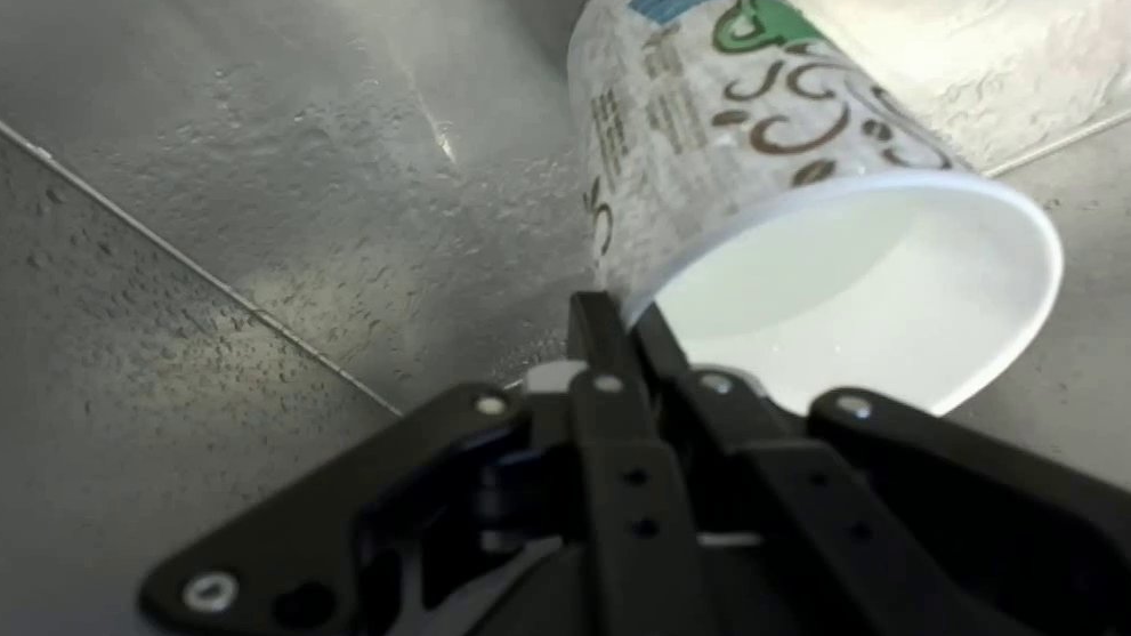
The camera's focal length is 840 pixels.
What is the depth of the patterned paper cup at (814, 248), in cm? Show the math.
Actual span ~ 12.9 cm
Opposite edges: (571, 47), (981, 387)
Span in the image = sqrt((981 - 571)**2 + (387 - 47)**2) = 533 px
Depth = focal length * actual span / span in the image = 840 * 12.9 / 533 = 20.3 cm
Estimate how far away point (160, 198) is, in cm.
25.3
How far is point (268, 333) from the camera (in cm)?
29.9
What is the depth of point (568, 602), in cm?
8.6
